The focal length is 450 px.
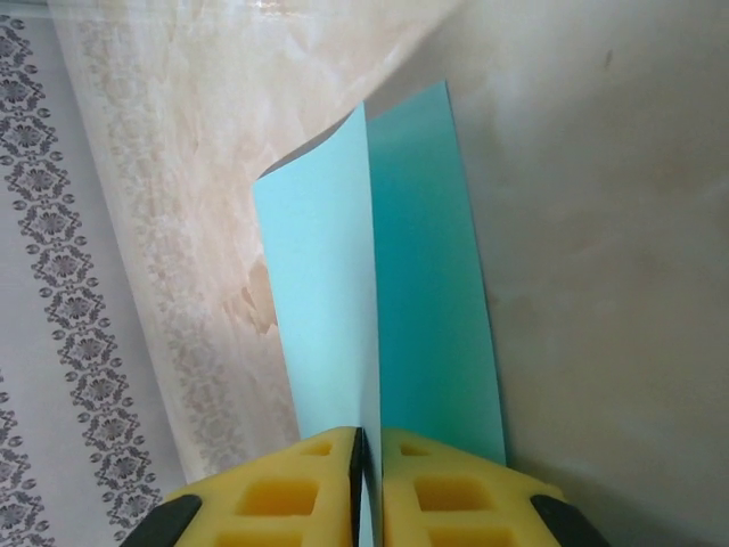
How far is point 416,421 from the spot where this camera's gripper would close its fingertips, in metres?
0.012

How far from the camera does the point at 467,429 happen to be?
8.5 cm

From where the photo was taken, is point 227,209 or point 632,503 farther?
point 227,209

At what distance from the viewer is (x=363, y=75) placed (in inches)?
3.51

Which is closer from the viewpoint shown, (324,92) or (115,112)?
(324,92)

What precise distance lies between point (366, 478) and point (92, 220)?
2.205ft

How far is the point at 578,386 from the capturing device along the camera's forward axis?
66mm

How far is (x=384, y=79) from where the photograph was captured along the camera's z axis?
0.276ft

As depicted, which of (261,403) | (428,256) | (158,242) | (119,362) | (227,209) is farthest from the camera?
(119,362)

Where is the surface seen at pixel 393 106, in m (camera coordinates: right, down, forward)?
(0.005, -0.032, 0.084)

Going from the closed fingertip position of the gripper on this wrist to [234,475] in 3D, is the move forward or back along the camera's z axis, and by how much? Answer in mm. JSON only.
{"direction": "back", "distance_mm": 24}

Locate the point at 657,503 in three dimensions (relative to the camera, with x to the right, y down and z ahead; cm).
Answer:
(4.0, 3.1, 6.0)

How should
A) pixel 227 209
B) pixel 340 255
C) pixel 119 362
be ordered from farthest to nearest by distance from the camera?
pixel 119 362
pixel 227 209
pixel 340 255

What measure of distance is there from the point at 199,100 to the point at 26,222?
0.563m

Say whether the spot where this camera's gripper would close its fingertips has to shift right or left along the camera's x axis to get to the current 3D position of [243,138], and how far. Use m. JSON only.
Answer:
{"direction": "left", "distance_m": 0.041}

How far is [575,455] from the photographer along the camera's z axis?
0.070 metres

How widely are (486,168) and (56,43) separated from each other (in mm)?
770

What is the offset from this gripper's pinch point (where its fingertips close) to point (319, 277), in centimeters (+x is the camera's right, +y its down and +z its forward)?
(-1.3, -3.6, 2.9)

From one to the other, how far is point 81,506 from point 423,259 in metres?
0.724

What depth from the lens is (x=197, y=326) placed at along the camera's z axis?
0.290m

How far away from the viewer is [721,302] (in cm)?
4.9

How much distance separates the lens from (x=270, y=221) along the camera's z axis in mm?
142

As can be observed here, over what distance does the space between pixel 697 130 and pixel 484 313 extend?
0.130 ft

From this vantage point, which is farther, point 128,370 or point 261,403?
point 128,370

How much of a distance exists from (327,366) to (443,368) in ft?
0.177

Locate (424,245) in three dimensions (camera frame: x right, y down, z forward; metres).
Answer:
(0.011, -0.006, 0.083)

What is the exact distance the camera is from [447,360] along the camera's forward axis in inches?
3.37
